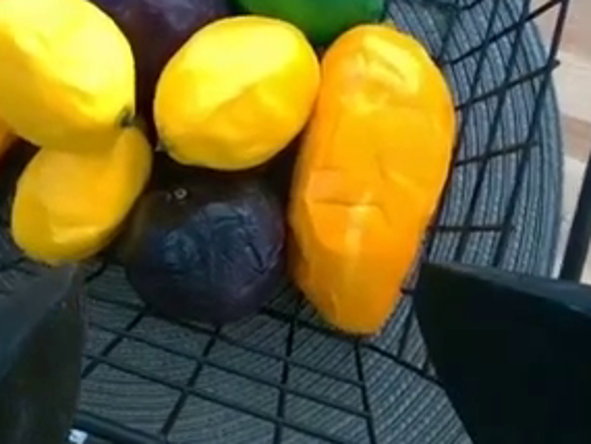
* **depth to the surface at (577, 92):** 12.3 inches
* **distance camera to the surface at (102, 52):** 8.8 inches
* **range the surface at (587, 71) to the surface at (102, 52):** 8.4 inches
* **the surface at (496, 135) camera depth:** 12.1 inches
